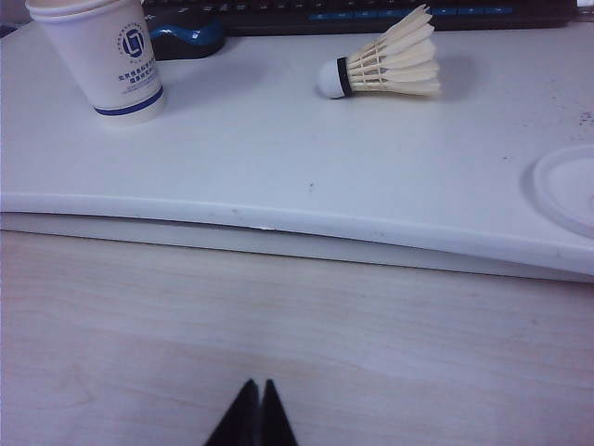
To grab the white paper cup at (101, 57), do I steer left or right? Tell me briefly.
Looks like left.
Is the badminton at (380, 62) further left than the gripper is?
no
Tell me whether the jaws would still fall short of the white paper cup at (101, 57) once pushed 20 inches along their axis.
no
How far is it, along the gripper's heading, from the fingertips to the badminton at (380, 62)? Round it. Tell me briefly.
Still 10 inches.
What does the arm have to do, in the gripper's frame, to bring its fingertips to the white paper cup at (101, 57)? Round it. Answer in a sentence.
It's 5 inches to the left, 1 inch up and 9 inches forward in the gripper's frame.
